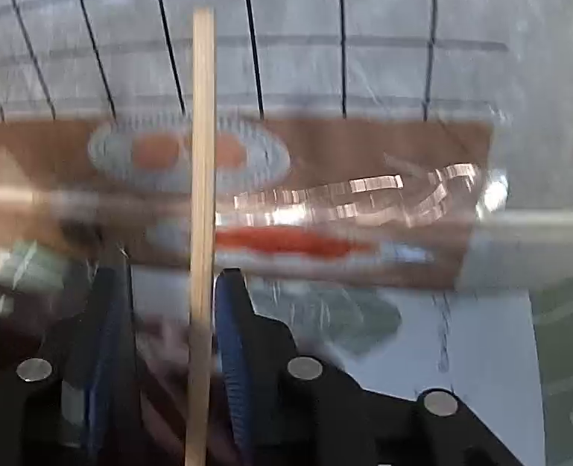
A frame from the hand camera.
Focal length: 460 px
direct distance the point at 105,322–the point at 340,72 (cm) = 15.4
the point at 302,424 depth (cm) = 7.8
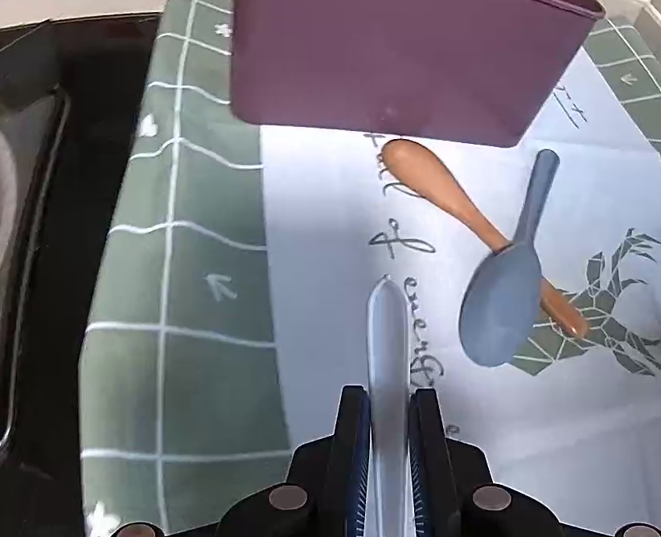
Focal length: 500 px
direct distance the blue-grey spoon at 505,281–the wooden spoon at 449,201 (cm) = 5.7
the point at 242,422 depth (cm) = 17.6
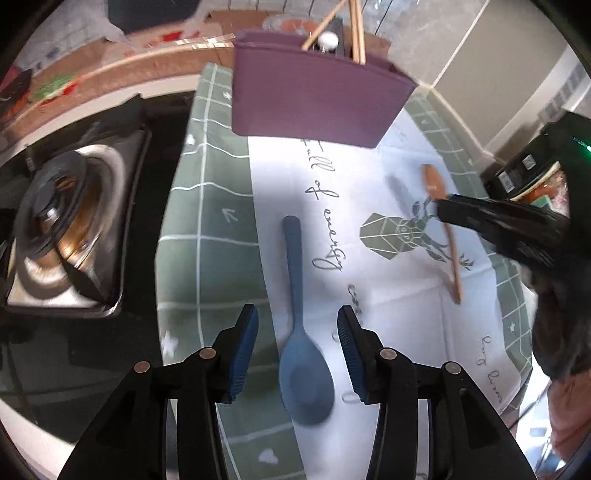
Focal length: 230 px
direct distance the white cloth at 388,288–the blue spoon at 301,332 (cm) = 8.5
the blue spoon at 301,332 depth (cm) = 15.2
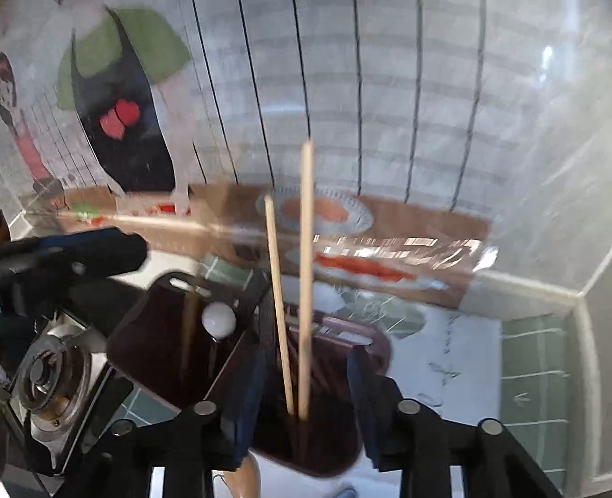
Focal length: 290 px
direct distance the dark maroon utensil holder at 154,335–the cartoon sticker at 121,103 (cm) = 25.2
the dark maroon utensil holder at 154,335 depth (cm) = 18.1
